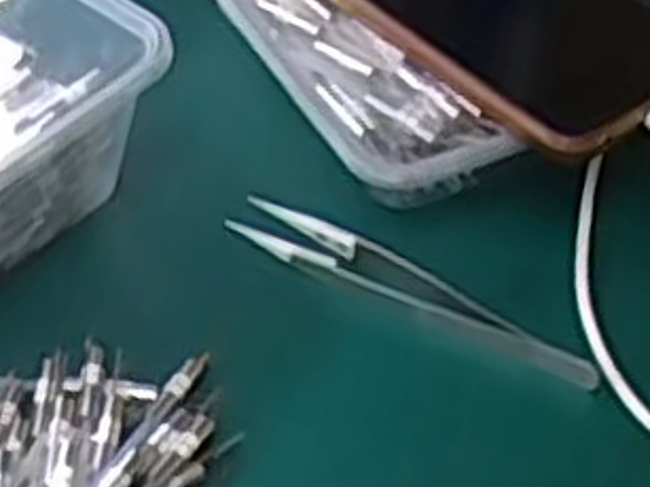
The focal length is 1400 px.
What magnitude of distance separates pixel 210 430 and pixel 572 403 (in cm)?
10.9

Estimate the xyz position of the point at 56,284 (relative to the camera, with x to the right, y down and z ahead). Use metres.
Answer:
(-0.087, 0.013, 0.449)

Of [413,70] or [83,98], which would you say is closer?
[83,98]

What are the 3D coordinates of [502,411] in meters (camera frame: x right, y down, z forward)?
(0.053, 0.050, 0.426)

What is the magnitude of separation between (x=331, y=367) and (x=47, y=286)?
9.5cm

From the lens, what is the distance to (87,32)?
0.445 meters

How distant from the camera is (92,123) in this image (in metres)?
0.423

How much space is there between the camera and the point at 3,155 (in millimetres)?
392

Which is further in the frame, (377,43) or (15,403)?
(377,43)

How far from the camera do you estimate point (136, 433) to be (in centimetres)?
39.9

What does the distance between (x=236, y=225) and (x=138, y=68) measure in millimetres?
69

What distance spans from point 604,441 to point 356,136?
12.4cm

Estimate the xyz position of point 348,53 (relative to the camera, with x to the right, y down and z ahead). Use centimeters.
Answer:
(0.8, -6.5, 48.7)

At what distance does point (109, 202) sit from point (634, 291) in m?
0.176

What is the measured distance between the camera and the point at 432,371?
43.5cm

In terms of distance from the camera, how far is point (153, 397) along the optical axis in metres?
0.413

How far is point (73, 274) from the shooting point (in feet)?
1.489

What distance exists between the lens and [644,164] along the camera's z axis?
454 mm

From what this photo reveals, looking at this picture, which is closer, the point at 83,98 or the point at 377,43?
the point at 83,98

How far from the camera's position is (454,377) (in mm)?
434

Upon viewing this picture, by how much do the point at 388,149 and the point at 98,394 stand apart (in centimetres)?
12.7
